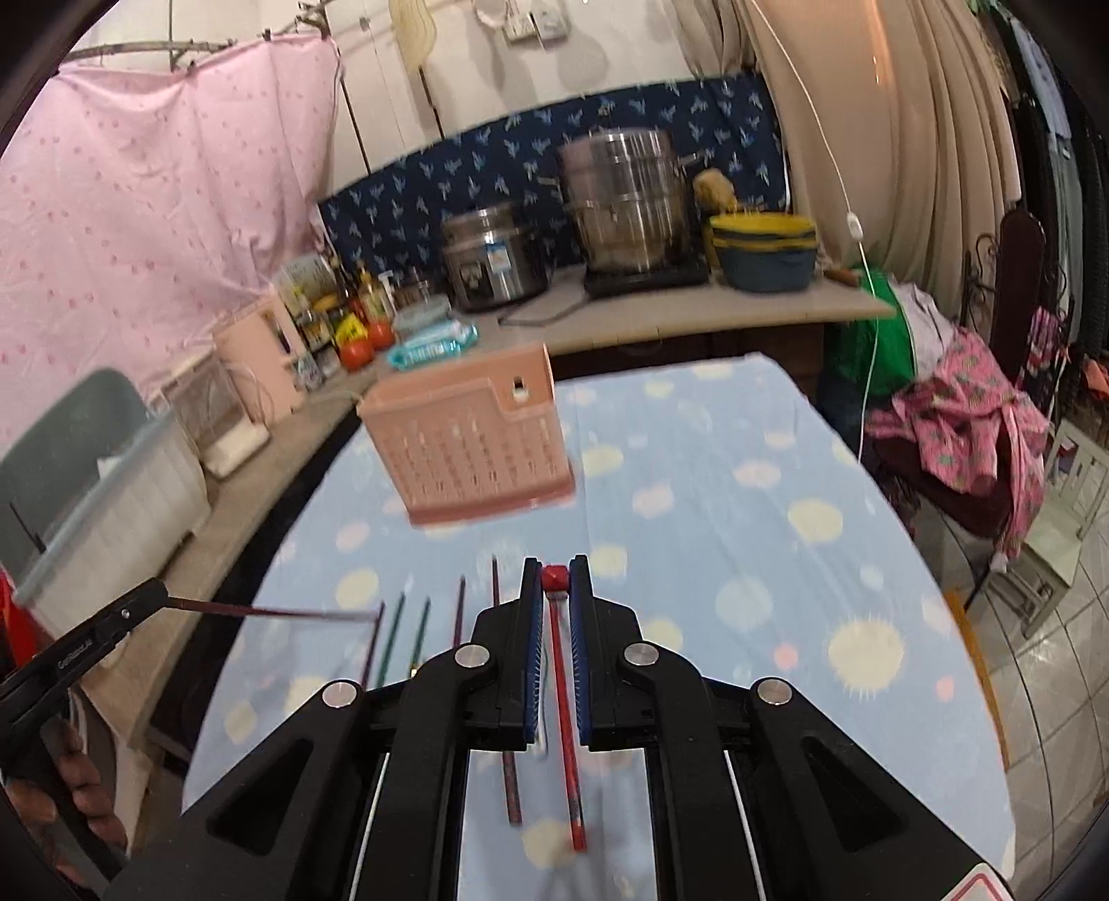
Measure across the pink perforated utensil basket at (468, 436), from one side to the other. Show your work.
Physical size ≈ 16.2 cm
Opposite edges: (448, 362), (481, 516)
Size in pixels = √((481 - 448)² + (516 - 362)²) = 157 px
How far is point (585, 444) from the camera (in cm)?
51.0
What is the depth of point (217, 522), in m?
0.496
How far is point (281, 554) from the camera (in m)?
0.465
